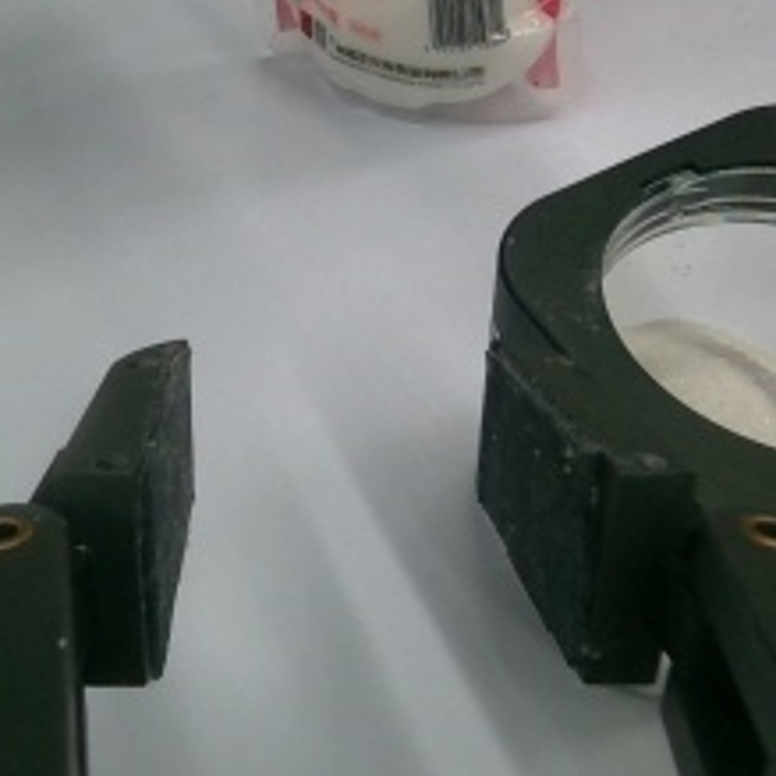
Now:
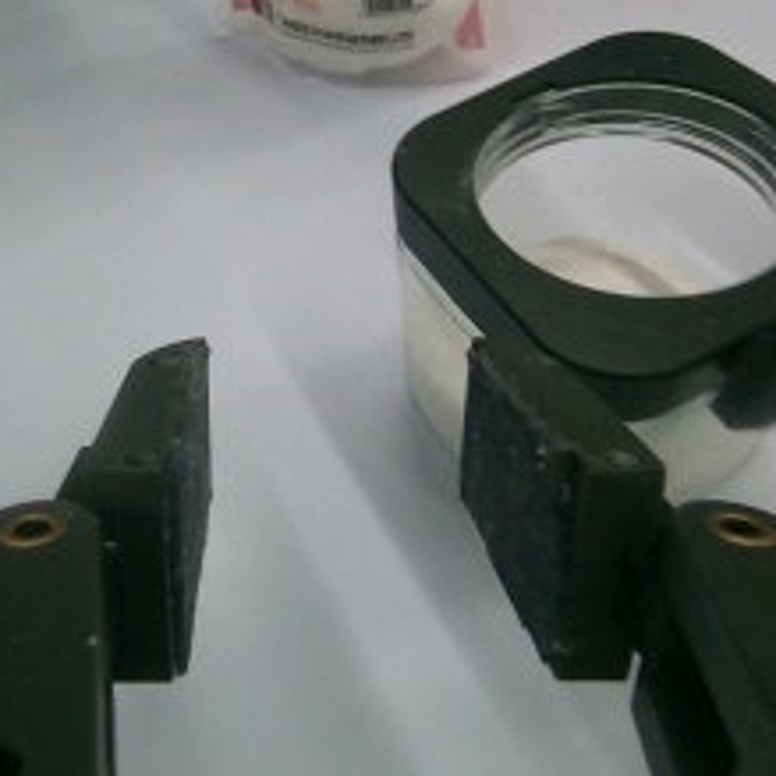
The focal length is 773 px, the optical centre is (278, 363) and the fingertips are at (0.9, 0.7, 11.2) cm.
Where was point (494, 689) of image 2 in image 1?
out of view
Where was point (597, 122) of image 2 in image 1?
[734, 208]
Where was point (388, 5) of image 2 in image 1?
[459, 38]
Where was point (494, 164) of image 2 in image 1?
[615, 254]
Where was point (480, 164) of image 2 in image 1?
[605, 260]
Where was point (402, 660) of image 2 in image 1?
out of view
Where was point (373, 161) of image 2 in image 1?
[432, 208]
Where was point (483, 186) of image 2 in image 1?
[604, 283]
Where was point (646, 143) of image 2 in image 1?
out of view
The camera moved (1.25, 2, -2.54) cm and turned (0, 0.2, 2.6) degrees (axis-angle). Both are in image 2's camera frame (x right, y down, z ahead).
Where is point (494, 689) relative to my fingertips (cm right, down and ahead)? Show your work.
Same point in image 1: out of view, so can't triangulate
Estimated depth ~ 17.0 cm
Right of the camera = (x - centre x) * depth / focal length = (494 - 278) * 17.0 / 773 = 4.8 cm
Down from the camera = (y - centre y) * depth / focal length = (689 - 363) * 17.0 / 773 = 7.2 cm
From the fingertips = (right, down, depth) - fingertips = (4.8, 7.2, 17.0) - (0.9, 0.7, 11.2) = (3.9, 6.5, 5.8) cm
Between the fingers? no
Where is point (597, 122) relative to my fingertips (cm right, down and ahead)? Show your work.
Same point in image 1: (734, 208)
Lens distortion: small
Corrected for the turn = (734, 208) rotated by (0, -0.2, -2.6) degrees = (723, 188)
Shift in x = 723 - 597 = 126 px
Pixels from centre = 723 - 278 = 445 px
Depth = (focal length * move right - pixels from centre * move ahead) / shift = (773 * 1.25 - 445 * (-2.54)) / 126 = (966.25 - (-1130.3)) / 126 = 2096.55 / 126 = 16.6 cm
Right of the camera = (x - centre x) * depth / focal length = (597 - 278) * 16.6 / 773 = 6.9 cm
Down from the camera = (y - centre y) * depth / focal length = (122 - 363) * 16.6 / 773 = -5.2 cm
From the fingertips = (right, down, depth) - fingertips = (6.9, -5.2, 16.6) - (0.9, 0.7, 11.2) = (6.0, -5.9, 5.4) cm
Between the fingers? no
